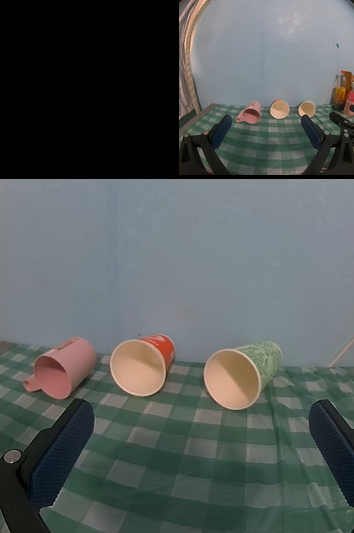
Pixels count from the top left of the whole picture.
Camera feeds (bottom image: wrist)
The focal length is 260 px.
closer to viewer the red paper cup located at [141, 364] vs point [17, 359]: The red paper cup located at [141, 364]
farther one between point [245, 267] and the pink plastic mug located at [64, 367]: Point [245, 267]
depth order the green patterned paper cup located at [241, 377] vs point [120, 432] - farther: The green patterned paper cup located at [241, 377]
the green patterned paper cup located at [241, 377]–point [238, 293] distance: 143 mm
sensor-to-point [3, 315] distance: 538 mm
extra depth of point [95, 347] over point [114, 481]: 277 mm
